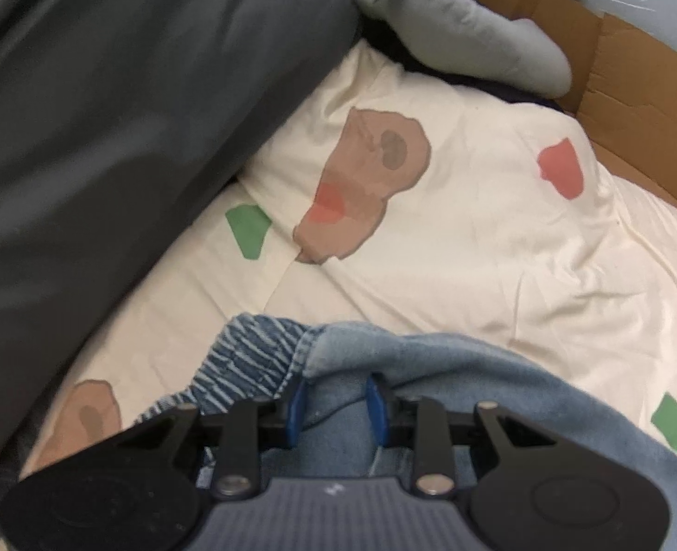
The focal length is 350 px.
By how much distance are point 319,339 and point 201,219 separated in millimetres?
167

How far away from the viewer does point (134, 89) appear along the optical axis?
0.539ft

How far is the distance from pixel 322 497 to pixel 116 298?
24.3 cm

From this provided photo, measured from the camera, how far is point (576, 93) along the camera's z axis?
36.3cm

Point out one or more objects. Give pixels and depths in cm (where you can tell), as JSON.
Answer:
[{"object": "printed cream sheet", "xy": [477, 235], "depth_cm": 24.3}, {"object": "gathered elastic waistband", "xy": [250, 360]}, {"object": "jeans", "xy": [431, 374]}]

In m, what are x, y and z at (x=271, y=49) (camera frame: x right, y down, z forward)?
(-0.049, -0.172, 0.220)

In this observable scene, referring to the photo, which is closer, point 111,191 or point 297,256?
point 111,191

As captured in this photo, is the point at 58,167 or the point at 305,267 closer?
the point at 58,167

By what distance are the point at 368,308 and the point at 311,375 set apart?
0.085 m

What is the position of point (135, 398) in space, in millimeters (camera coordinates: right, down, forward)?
(-134, 78, 190)

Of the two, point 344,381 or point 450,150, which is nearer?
point 344,381

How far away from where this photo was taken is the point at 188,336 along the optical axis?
0.213 metres

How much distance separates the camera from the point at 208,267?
239mm

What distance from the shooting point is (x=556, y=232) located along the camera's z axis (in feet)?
0.777

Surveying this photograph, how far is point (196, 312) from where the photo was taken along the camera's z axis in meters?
0.222

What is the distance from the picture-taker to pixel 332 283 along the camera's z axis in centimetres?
22.7

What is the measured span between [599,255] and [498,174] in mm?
127

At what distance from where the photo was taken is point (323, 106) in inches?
10.48
